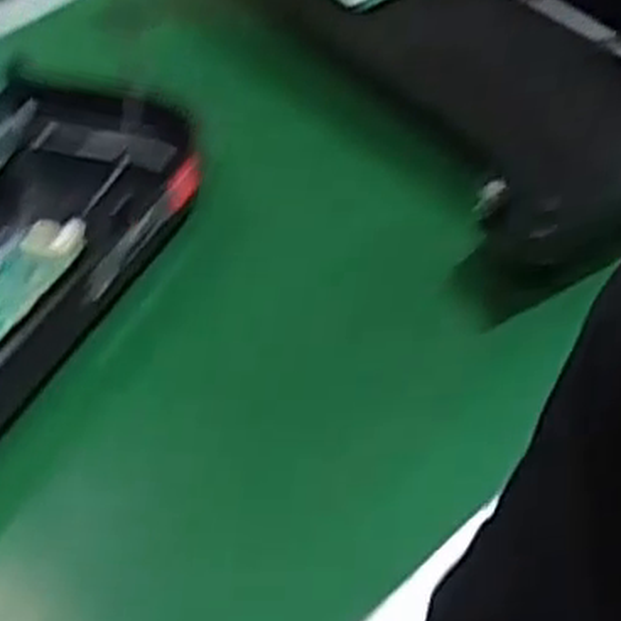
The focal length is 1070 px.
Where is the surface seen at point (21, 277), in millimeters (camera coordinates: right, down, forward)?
(-166, -19, 606)

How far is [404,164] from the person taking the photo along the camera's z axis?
673 mm

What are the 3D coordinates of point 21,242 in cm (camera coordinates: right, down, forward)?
(-17.1, -4.0, 62.6)

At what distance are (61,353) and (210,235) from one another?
122mm

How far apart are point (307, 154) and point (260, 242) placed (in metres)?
0.073

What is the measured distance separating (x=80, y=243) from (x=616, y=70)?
341 mm

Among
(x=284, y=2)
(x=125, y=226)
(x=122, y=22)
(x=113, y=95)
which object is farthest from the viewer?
(x=122, y=22)

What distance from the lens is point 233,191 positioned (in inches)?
25.48

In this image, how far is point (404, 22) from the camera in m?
0.751

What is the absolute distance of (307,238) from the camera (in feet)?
2.096

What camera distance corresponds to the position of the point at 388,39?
2.441 feet

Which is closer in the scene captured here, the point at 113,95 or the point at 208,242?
the point at 208,242

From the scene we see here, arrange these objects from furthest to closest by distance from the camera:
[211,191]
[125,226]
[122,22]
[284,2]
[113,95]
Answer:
1. [122,22]
2. [284,2]
3. [113,95]
4. [211,191]
5. [125,226]

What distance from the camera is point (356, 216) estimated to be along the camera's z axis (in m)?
0.646

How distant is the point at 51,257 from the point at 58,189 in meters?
0.087

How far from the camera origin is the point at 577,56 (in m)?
0.677

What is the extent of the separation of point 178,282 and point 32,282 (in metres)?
0.083

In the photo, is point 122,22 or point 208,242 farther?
point 122,22

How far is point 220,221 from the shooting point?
63.7 cm

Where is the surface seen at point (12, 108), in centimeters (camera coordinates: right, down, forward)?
(-20.4, -13.8, 73.0)

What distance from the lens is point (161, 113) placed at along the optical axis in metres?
0.696

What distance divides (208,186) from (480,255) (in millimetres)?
171

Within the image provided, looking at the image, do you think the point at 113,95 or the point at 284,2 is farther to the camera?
the point at 284,2
